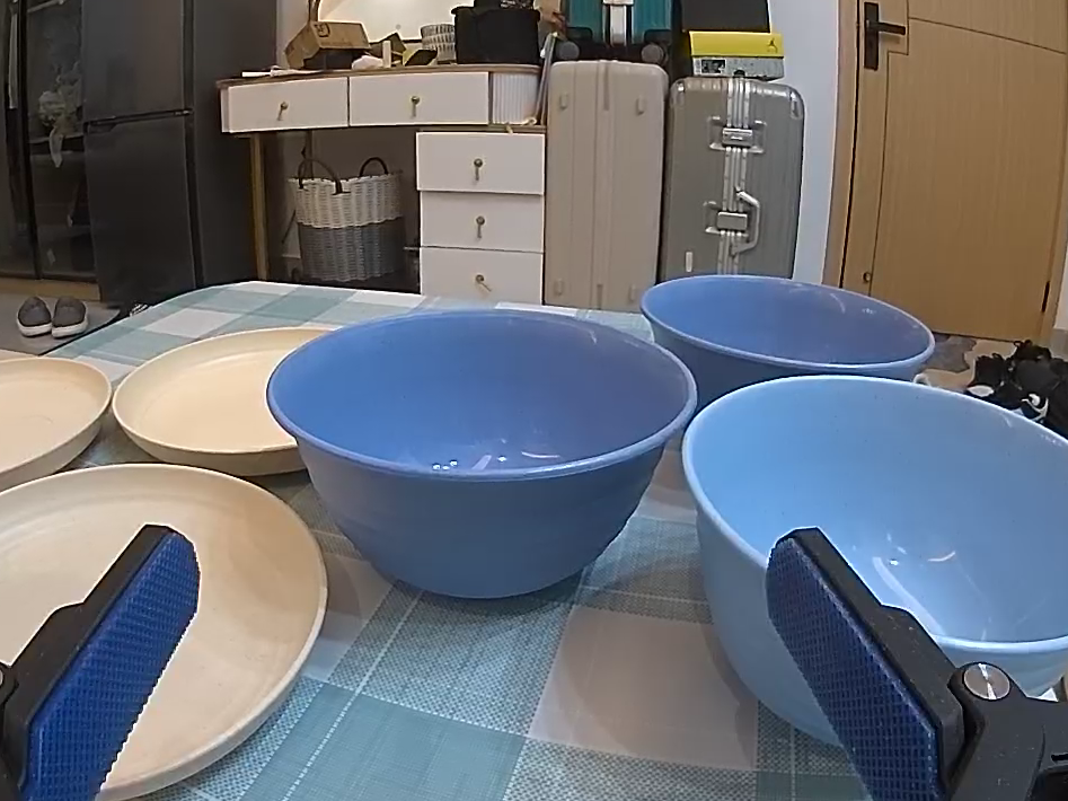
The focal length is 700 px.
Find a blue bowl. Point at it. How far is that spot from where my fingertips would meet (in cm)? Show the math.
Where the fingertips would meet: pixel (489, 534), depth ≈ 12.9 cm
Blue bowl: pixel (478, 448), depth ≈ 36.8 cm
Ahead = object depth - fingertip depth = 36.8 - 12.9 = 23.9 cm
Right of the fingertips ≈ -0.4 cm
Down from the fingertips ≈ 2.0 cm
Total distance = √(ahead² + right² + down²) = √(23.9² + (-0.4)² + 2.0²) = 24.0 cm
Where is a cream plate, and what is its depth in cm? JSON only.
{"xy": [196, 407], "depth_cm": 46.4}
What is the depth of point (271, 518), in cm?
30.3
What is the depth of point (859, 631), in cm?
7.4
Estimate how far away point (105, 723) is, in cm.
6.9
